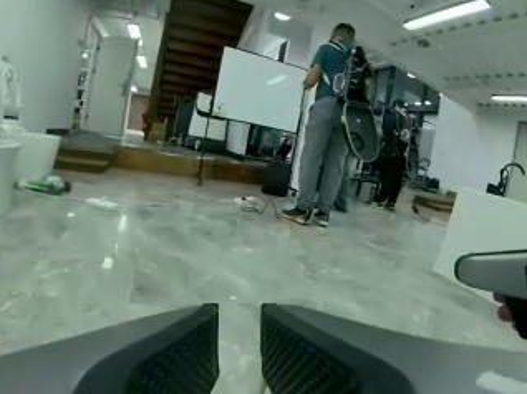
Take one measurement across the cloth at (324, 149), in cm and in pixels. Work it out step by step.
Actual size ≈ 85.7 cm
Endpoints: (317, 203), (332, 96)
Size in pixels = √((332 − 317)² + (203 − 96)²) = 108 px
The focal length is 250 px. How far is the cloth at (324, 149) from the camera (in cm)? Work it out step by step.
Distance = focal length × actual size / size in pixels = 250 × 85.7 / 108 = 198.4 cm
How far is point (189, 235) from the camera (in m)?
1.350
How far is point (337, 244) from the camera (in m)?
1.615
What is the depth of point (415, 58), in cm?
371.8
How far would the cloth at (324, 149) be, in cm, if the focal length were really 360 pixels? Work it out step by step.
Distance = focal length × actual size / size in pixels = 360 × 85.7 / 108 = 285.7 cm
